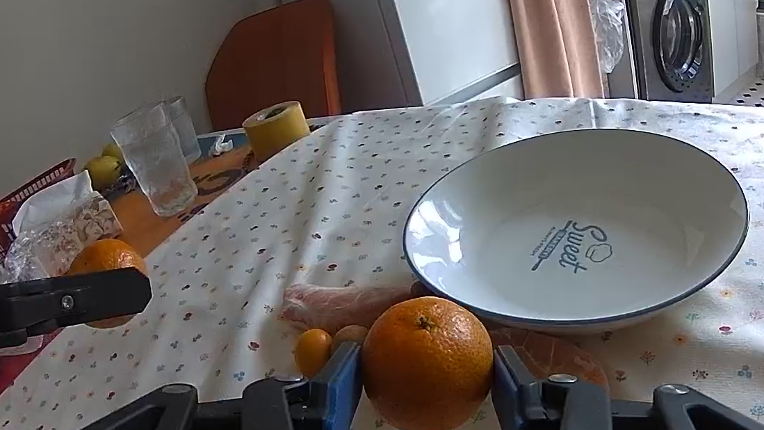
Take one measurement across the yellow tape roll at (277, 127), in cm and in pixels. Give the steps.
True span ≈ 7.8 cm
Edges: (248, 142), (304, 116)
Span in pixels = √((304 − 248)² + (142 − 116)²) = 62 px
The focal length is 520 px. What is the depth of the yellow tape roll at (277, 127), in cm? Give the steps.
Distance = focal length × true span ÷ span in pixels = 520 × 7.8 ÷ 62 = 65.4 cm
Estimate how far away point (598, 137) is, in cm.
36.7
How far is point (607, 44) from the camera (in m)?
1.460
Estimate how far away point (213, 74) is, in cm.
131.5
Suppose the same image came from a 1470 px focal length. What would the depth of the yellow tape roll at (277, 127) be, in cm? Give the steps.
Distance = focal length × true span ÷ span in pixels = 1470 × 7.8 ÷ 62 = 184.9 cm
